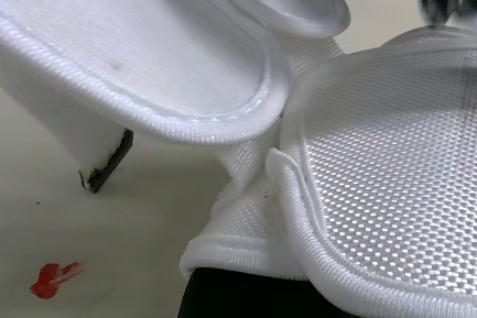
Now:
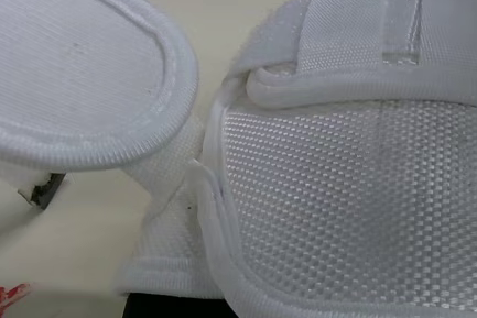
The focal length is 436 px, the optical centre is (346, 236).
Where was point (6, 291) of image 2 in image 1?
[60, 267]
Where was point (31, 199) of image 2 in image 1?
[88, 181]
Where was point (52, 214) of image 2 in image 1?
[104, 198]
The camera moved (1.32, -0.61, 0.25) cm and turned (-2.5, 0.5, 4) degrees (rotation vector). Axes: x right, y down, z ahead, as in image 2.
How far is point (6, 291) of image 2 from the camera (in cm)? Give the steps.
Same point in image 1: (60, 267)
Lens distortion: too large to triangulate
Depth ≈ 12.0 cm
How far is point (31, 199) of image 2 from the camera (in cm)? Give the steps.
Same point in image 1: (88, 181)
Lens distortion: too large to triangulate
Depth ≈ 14.1 cm
